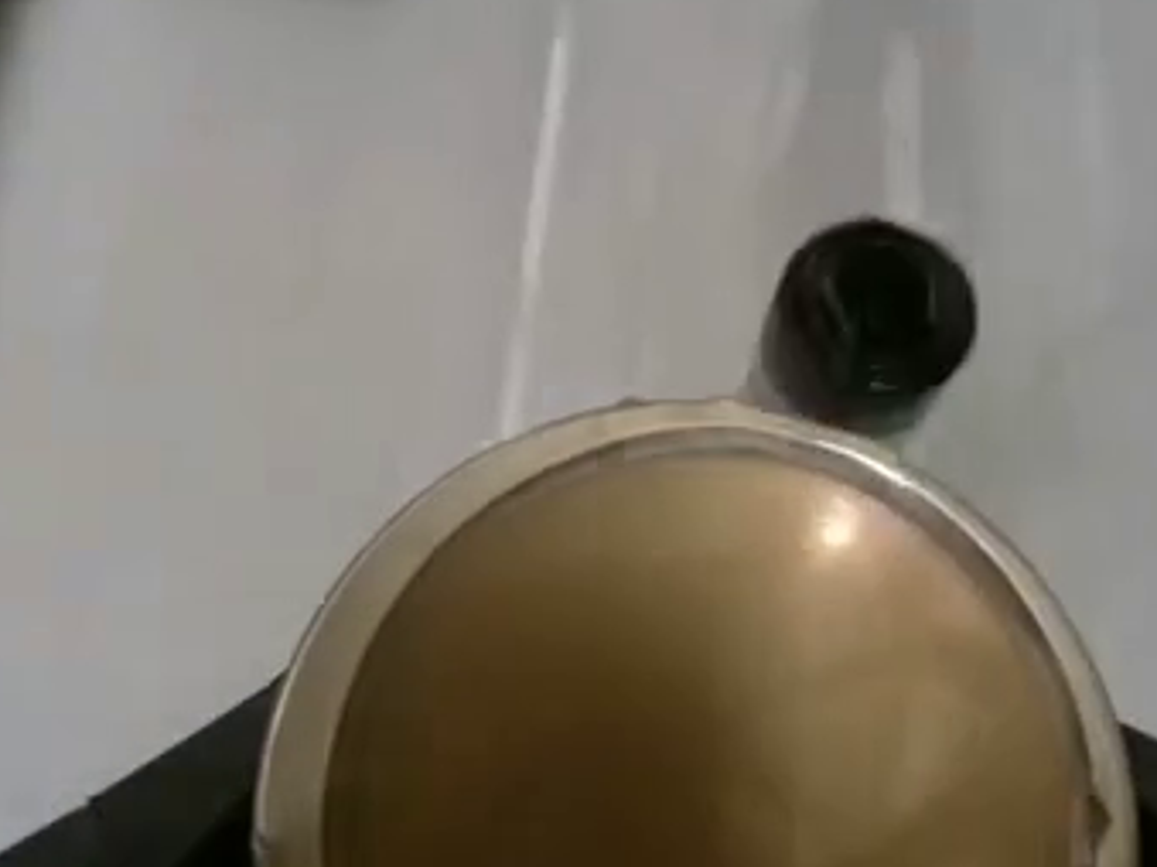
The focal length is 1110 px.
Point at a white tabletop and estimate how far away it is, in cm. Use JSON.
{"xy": [206, 407], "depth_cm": 35.1}
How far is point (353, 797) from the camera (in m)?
0.073
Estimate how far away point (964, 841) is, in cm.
7.2
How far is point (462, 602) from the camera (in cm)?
7.6
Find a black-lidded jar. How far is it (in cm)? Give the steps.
Position in the image: (868, 319)
Opposite edges: (771, 297), (967, 356)
Span in the image = √((967 - 771)² + (356 - 297)²) = 205 px
True span ≈ 4.4 cm
Depth = focal length × true span / span in the image = 1110 × 4.4 / 205 = 23.8 cm
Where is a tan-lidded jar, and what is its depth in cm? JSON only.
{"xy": [697, 800], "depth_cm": 7.3}
